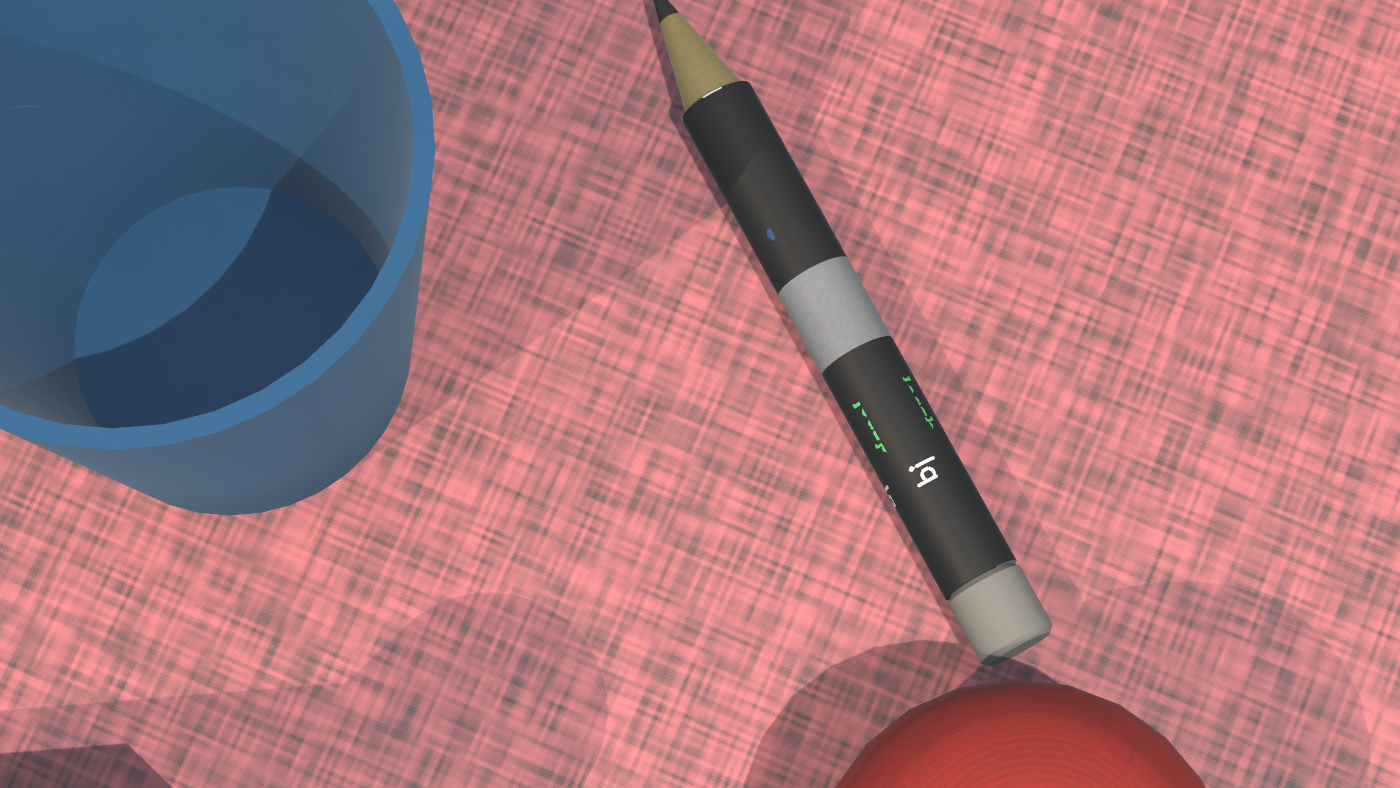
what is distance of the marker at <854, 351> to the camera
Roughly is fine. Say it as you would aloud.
fifty centimetres

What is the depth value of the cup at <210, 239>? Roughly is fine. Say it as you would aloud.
fifty-two centimetres

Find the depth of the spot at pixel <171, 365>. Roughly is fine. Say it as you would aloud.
fifty-one centimetres

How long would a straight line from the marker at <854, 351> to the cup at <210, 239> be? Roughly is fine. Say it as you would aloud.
eleven centimetres

